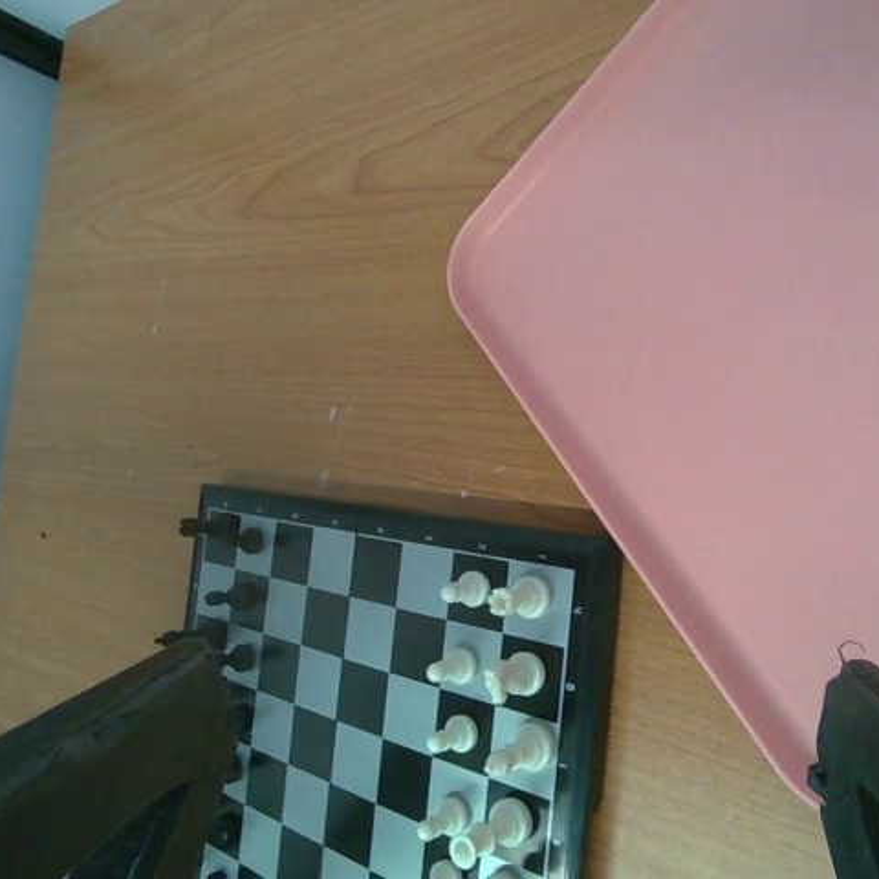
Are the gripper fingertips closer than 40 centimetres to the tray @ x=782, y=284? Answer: yes
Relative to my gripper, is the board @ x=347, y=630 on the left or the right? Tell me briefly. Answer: Easy: left.
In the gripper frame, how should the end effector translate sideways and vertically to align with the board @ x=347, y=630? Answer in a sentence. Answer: Go 9.4 centimetres left and 17.7 centimetres down.
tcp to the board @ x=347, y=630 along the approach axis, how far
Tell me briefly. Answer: Around 21.5 centimetres forward.
